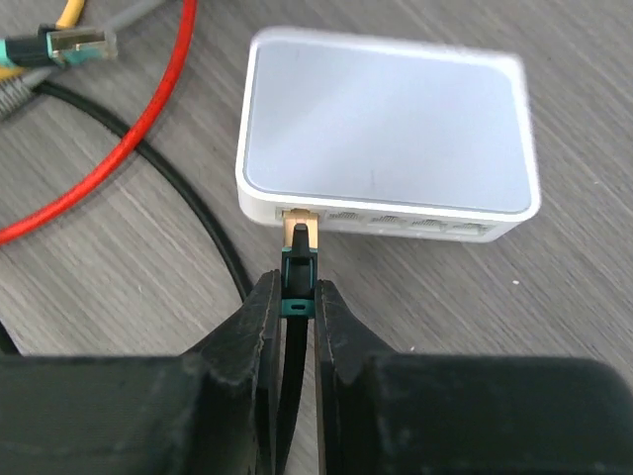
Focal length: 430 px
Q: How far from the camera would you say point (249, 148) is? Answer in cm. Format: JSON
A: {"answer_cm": 14.0}
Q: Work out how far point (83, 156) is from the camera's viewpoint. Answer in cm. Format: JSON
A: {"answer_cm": 18.8}
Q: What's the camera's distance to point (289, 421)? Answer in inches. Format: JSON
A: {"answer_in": 4.9}
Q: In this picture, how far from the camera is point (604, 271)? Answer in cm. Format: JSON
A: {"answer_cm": 20.6}
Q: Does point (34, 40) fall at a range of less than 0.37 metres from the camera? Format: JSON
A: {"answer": true}
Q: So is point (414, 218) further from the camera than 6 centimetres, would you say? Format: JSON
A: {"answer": true}
